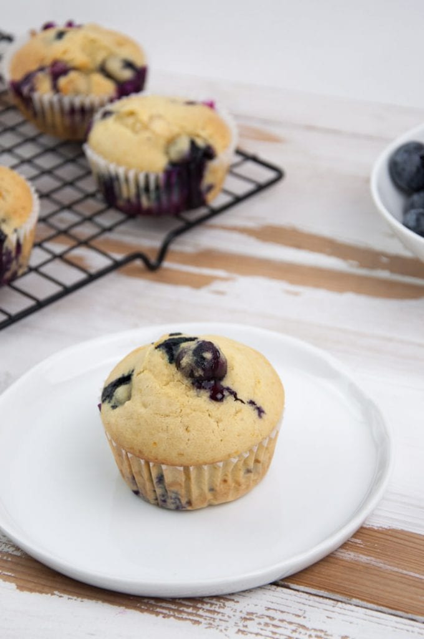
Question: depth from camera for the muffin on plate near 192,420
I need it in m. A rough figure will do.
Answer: 0.51 m.

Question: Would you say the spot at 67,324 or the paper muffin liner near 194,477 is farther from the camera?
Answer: The spot at 67,324.

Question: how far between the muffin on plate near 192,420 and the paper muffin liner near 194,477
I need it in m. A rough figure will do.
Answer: 0.02 m.

